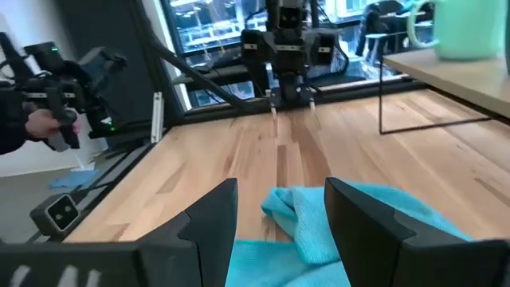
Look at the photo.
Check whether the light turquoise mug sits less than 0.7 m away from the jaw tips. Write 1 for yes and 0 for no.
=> 1
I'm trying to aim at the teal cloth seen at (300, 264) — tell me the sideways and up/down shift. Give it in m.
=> Right by 0.028 m, then down by 0.141 m.
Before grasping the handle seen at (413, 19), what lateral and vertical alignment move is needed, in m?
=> Right by 0.189 m, then up by 0.090 m.
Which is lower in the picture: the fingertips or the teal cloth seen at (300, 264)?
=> The teal cloth seen at (300, 264).
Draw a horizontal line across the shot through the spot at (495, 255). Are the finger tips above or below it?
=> Above.
